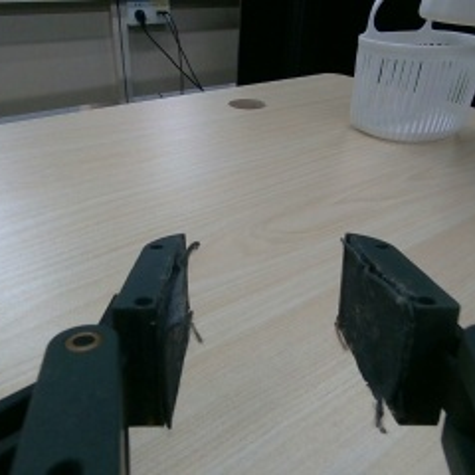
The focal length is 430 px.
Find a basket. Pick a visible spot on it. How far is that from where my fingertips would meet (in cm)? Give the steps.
Where the fingertips would meet: at (270, 262), depth ≈ 11.2 cm
Basket: at (418, 70), depth ≈ 40.3 cm
Ahead = object depth − fingertip depth = 40.3 − 11.2 = 29.1 cm
Right of the fingertips ≈ 16.8 cm
Down from the fingertips ≈ -16.4 cm
Straight-line distance = √(ahead² + right² + down²) = √(29.1² + 16.8² + (-16.4)²) = 37.4 cm
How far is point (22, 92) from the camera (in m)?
1.332
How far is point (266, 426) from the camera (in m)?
0.166
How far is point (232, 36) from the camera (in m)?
1.730
